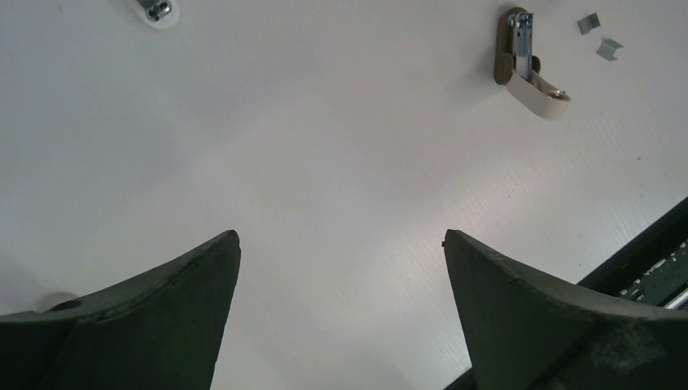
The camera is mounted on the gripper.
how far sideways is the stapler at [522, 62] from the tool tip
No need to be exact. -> Right: 15 centimeters.
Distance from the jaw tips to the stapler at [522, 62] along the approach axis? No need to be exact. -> About 19 centimeters.
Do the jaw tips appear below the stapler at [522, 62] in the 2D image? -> Yes.
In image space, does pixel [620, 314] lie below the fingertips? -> Yes.
